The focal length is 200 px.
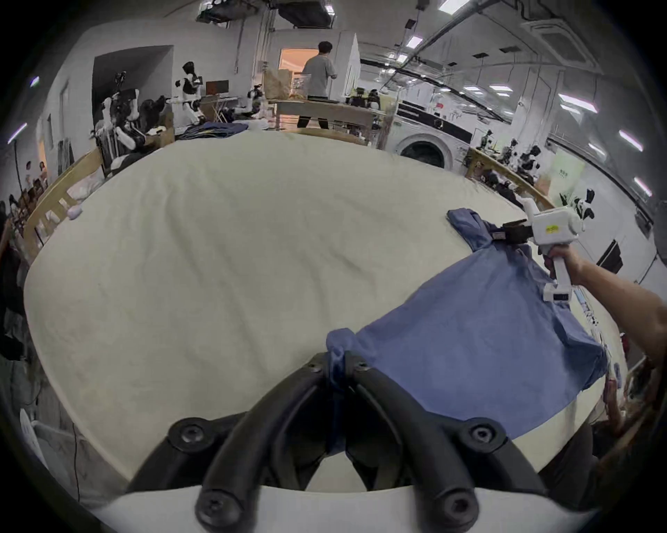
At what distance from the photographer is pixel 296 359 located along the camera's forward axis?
0.510 feet

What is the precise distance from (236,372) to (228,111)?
165.18 inches

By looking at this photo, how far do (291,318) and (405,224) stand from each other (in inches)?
10.25

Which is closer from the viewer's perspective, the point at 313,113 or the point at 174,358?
the point at 174,358

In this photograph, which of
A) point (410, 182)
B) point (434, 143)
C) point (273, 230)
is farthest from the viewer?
point (434, 143)

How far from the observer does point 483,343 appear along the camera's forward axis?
0.16 meters

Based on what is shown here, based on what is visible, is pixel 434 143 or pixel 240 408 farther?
pixel 434 143

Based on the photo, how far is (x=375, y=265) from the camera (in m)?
0.25

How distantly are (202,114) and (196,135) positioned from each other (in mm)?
2972

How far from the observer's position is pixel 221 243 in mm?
227

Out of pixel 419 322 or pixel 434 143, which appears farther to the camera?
pixel 434 143

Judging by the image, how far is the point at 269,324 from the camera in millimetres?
171

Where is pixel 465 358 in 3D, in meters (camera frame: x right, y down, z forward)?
(0.127, 0.089, 0.151)

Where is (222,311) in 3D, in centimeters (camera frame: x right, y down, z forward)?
(-10.8, 4.3, 17.0)

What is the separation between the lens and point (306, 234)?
0.27 metres

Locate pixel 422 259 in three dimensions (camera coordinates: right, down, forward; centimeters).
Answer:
(13.2, -1.1, 27.5)

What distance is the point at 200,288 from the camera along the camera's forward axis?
180 mm

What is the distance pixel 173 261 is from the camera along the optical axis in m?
0.19

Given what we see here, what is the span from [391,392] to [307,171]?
0.46m

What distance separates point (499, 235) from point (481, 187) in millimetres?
673

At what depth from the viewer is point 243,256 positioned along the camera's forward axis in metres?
0.22

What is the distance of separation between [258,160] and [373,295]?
446 mm

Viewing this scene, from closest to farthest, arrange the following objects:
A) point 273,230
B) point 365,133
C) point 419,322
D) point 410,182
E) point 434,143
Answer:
point 419,322, point 273,230, point 410,182, point 434,143, point 365,133
